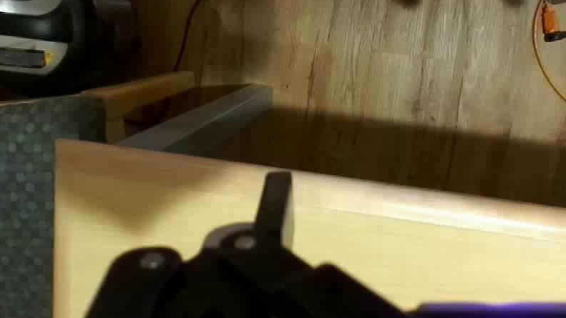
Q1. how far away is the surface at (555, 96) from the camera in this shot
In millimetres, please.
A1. The surface at (555, 96) sits 1151 millimetres from the camera.

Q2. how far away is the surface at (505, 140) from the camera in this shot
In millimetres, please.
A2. The surface at (505, 140) sits 1193 millimetres from the camera.

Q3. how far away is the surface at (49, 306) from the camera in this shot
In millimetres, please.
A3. The surface at (49, 306) sits 905 millimetres from the camera.

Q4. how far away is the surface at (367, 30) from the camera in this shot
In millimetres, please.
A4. The surface at (367, 30) sits 1183 millimetres from the camera.

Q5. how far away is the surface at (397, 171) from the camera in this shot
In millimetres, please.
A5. The surface at (397, 171) sits 1253 millimetres from the camera.

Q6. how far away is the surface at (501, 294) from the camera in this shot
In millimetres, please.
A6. The surface at (501, 294) sits 480 millimetres from the camera.

